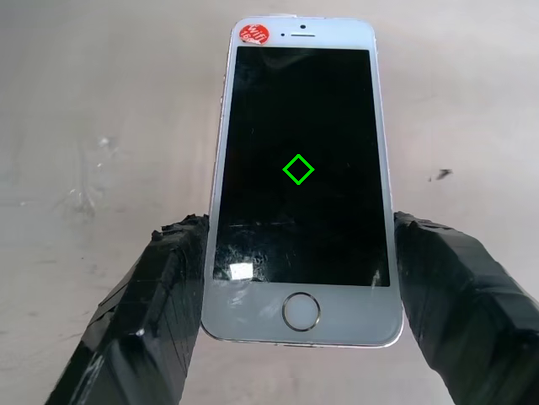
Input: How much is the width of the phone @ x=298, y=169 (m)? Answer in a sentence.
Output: For the phone @ x=298, y=169, the width is 0.055 meters.
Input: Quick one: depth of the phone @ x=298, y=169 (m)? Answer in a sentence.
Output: The distance between the camera and the phone @ x=298, y=169 comes out to 0.106 meters.
